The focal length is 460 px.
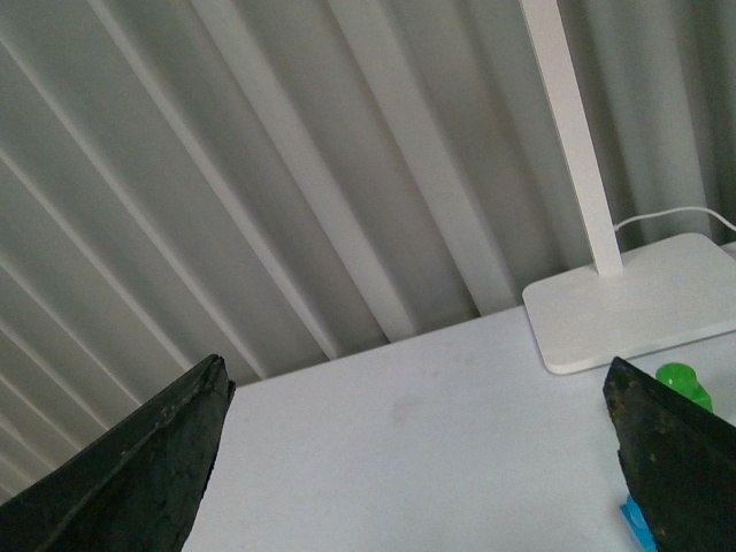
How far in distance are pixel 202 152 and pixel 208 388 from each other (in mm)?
573

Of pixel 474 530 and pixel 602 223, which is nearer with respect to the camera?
pixel 474 530

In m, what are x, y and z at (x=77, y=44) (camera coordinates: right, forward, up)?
(-0.355, 0.557, 0.292)

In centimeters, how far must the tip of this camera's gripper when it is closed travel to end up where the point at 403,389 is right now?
51.7

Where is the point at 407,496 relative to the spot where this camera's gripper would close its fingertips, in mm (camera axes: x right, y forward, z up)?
(30, 357, -196)

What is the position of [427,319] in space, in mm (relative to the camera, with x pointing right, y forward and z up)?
(94, 724, -57)

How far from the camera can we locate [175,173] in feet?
2.107

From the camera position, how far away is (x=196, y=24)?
539mm

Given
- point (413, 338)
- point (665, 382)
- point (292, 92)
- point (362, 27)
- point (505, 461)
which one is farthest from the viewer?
point (413, 338)

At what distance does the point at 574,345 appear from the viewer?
0.491 meters

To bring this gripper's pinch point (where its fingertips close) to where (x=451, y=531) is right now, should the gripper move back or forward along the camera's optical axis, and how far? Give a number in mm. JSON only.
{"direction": "forward", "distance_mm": 302}

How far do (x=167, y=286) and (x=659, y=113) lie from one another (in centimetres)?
73.1

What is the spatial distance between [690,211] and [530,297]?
210 mm

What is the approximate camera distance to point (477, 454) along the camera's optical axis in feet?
1.505

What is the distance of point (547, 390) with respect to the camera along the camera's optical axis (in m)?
0.484

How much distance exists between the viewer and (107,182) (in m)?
0.633

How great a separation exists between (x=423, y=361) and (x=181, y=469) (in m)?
0.570

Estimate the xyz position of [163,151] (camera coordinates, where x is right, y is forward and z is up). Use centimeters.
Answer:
(-27.9, 62.5, 18.0)

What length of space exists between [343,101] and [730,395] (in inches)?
19.62

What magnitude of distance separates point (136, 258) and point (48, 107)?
9.33 inches

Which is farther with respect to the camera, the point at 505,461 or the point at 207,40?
the point at 207,40

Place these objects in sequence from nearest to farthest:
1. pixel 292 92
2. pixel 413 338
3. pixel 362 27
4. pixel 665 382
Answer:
1. pixel 665 382
2. pixel 362 27
3. pixel 292 92
4. pixel 413 338

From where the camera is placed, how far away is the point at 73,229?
0.691 metres

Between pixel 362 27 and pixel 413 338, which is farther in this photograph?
pixel 413 338

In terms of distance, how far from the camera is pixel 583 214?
51.6 cm

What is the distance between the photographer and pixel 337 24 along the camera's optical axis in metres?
0.522

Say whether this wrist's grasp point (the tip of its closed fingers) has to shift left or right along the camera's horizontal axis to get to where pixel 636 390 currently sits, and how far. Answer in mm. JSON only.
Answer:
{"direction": "right", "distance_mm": 41}
